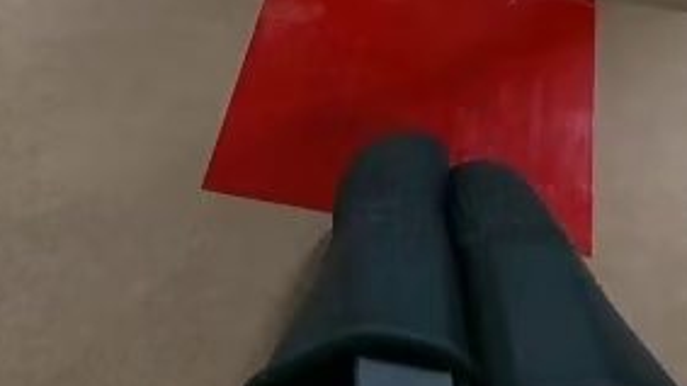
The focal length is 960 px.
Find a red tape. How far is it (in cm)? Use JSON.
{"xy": [409, 61], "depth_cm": 12.9}
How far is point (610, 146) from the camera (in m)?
0.120
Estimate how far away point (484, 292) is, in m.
0.075
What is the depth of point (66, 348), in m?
0.097
